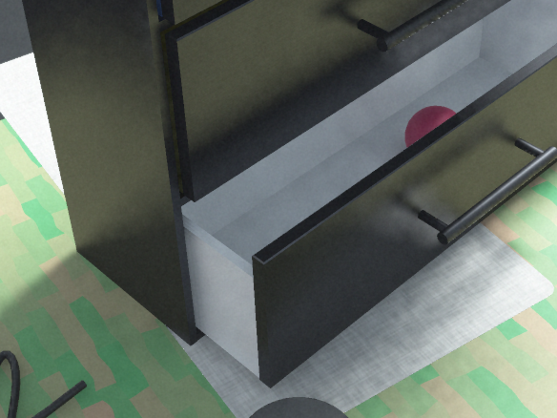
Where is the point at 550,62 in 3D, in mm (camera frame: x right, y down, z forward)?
(226, -122, 884)

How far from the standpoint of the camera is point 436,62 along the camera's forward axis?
1066 millimetres

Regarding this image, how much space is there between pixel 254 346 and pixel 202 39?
24.7 cm

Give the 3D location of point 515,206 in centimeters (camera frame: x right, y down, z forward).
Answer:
(21.5, -0.2, 96.6)

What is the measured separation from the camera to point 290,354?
807 millimetres

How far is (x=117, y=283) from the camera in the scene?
2.970 ft

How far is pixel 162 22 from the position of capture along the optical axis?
2.159ft

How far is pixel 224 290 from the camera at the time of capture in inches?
31.05

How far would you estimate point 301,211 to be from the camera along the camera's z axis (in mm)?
954

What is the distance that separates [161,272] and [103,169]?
9.1 centimetres

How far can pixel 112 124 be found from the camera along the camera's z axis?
0.76 metres

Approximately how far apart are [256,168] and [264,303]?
8.39 inches

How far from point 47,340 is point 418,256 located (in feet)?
1.02

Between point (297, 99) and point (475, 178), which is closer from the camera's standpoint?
point (297, 99)

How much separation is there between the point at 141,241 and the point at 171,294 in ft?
0.16

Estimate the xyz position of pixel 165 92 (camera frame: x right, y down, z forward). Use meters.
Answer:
(-0.073, -0.076, 0.690)

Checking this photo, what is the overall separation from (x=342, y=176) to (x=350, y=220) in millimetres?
217

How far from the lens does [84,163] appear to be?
83.0 centimetres

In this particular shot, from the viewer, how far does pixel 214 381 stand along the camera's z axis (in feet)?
2.72
